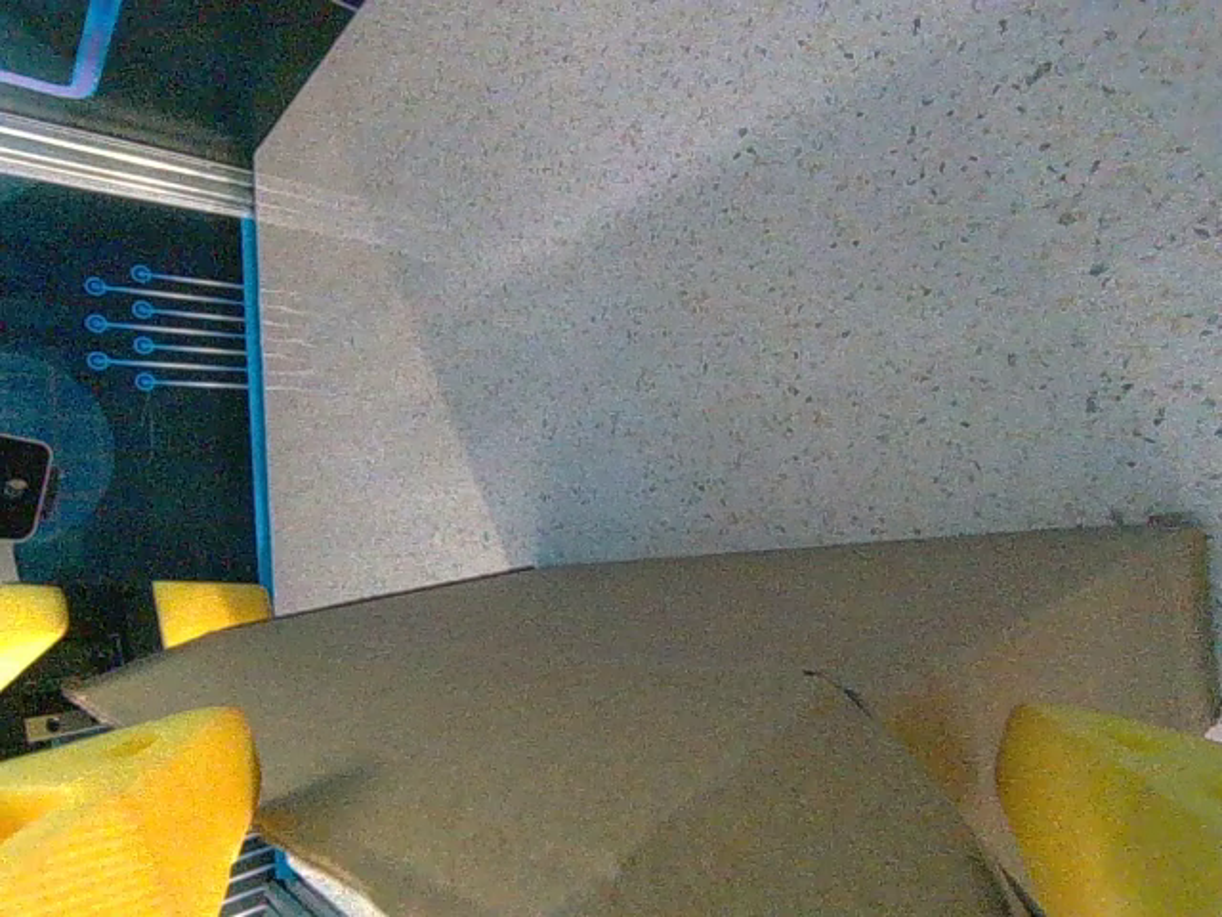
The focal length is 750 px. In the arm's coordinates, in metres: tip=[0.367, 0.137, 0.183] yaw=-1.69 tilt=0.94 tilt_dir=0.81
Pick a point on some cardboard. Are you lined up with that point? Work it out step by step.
Cardboard: pixel (430, 816)
Where the gripper would land if it went straight down: (625, 743)
Offset right in the image ≈ -0.005 m
Offset up in the image ≈ -0.004 m
Image right, in the arm's axes = (cos(yaw), sin(yaw)) = (cos(-1.69), sin(-1.69)) = (-0.119, -0.993)
Image up, in the arm's axes = (-sin(yaw), cos(yaw)) = (0.993, -0.119)
Move = offset right × image right + offset up × image up = -0.005 × (-0.119, -0.993) + (-0.004) × (0.993, -0.119) = (-0.003, 0.005) m
Goal = tip + move = (0.367, 0.137) + (-0.003, 0.005) = (0.364, 0.142) m
Distance to move = √((-0.003)² + 0.005²) = 0.006 m
Lined up (within 0.02 m)? 0.006 < 0.02, so yes
